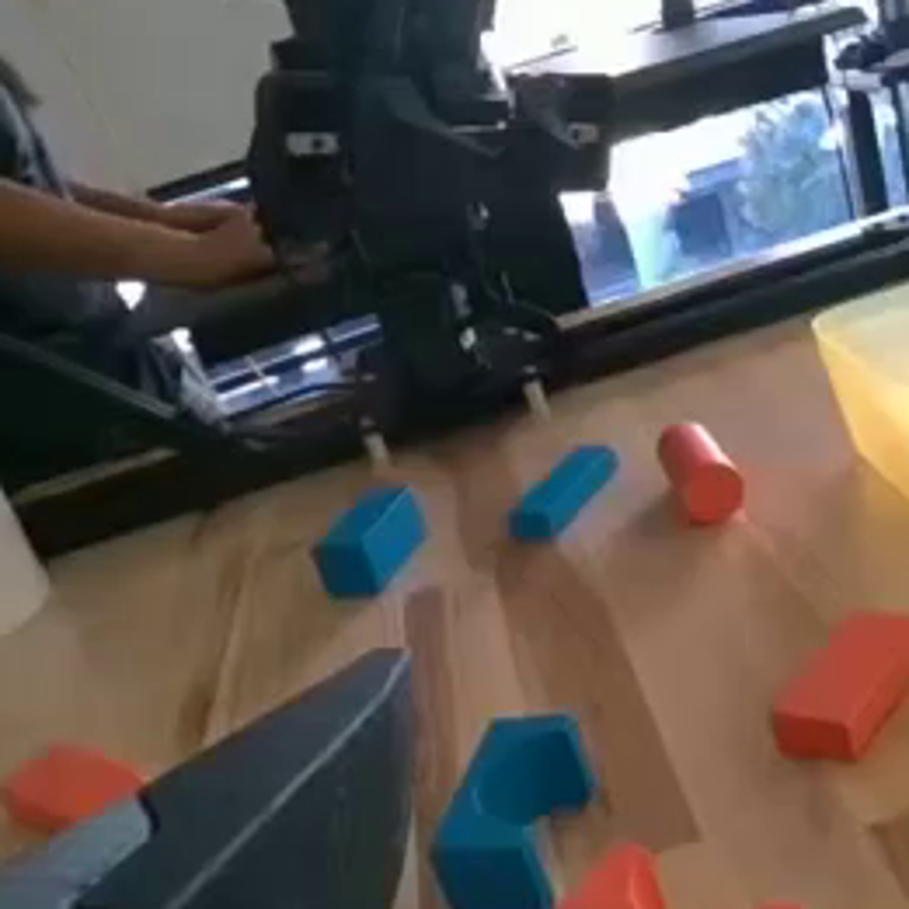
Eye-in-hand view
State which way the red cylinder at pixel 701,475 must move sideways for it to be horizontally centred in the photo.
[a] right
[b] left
b
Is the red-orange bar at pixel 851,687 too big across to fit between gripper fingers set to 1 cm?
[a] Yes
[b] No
a
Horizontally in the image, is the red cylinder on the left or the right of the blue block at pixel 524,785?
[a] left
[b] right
b
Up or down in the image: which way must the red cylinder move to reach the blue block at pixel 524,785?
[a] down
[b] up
a
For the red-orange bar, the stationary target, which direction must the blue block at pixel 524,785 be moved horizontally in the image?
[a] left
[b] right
b
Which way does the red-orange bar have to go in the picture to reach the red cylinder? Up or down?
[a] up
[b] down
a
